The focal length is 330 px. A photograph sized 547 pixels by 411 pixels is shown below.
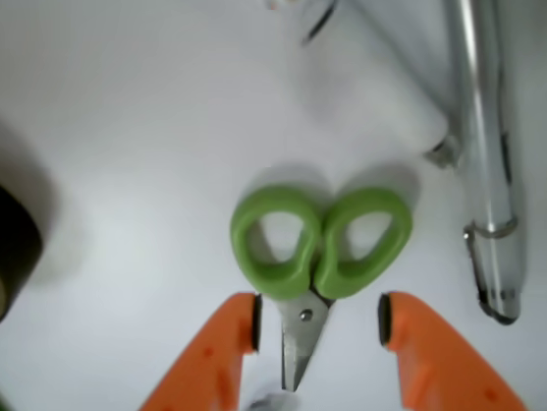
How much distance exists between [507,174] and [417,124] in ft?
0.105

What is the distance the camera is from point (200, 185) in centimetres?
9.0

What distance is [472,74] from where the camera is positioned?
73 millimetres

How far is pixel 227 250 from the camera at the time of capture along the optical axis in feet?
0.342

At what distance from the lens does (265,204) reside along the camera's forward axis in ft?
0.291

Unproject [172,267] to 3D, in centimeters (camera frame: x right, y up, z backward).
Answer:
(-3.2, -2.0, -10.6)

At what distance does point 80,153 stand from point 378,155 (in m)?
0.075

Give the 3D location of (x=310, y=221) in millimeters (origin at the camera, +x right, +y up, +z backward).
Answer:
(10, -5, -92)

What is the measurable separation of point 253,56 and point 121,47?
27mm

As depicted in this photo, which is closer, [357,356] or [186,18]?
[186,18]

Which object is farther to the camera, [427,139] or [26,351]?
[26,351]

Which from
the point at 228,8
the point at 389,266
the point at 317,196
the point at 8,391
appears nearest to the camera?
the point at 228,8

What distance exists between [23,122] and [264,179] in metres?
0.056

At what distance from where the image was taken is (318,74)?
0.076 m

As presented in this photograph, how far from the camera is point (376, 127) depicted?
0.085 meters

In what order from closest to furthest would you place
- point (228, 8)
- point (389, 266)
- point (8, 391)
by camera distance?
point (228, 8), point (389, 266), point (8, 391)

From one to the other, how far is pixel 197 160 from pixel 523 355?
19.3 cm

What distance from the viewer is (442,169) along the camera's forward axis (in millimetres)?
95

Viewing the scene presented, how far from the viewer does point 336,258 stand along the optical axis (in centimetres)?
10.1

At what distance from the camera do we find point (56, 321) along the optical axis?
0.380 feet

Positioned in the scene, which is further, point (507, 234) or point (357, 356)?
point (357, 356)

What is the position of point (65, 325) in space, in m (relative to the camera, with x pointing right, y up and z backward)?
(-0.073, -0.042, -0.118)

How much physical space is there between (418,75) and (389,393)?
16.8 centimetres
